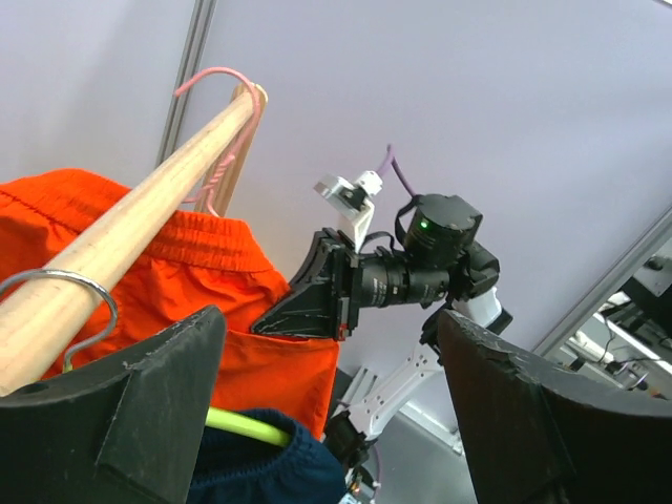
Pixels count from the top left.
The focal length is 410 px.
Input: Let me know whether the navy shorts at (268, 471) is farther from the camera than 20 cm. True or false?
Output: True.
